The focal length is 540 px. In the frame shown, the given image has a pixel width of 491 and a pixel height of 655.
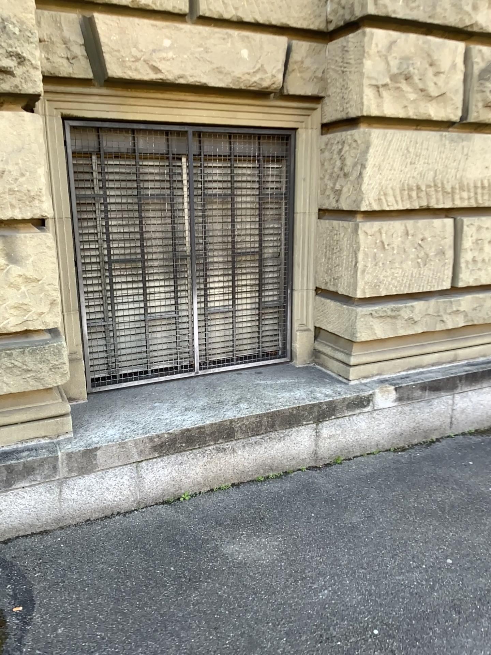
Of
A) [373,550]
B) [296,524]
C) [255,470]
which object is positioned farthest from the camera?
[255,470]

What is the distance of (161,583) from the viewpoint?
7.32ft

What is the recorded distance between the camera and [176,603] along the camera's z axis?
2.12m

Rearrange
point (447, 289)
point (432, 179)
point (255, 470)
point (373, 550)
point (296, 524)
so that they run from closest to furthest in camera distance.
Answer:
point (373, 550)
point (296, 524)
point (255, 470)
point (432, 179)
point (447, 289)

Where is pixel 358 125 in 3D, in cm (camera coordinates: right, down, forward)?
(64, -110, 305)

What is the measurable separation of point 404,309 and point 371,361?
1.25 ft

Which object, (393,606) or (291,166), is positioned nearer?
(393,606)

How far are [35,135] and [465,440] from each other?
10.1ft

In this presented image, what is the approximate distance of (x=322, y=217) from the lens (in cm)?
338

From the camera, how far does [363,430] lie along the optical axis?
10.8ft

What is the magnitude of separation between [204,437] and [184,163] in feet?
5.24

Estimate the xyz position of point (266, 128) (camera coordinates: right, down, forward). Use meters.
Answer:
(0.13, -1.16, 3.27)

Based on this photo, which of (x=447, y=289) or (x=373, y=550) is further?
(x=447, y=289)

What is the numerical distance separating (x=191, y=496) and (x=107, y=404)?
27.7 inches

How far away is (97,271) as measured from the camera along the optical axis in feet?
10.3

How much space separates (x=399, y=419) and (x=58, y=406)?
6.66 feet

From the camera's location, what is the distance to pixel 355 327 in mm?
3299

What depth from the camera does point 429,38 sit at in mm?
3033

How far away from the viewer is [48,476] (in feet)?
8.30

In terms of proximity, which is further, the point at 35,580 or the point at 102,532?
the point at 102,532

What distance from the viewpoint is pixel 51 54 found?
2531 mm

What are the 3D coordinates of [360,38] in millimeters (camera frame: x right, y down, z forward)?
(646, -1568, 3006)

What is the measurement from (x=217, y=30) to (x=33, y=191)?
1.32m
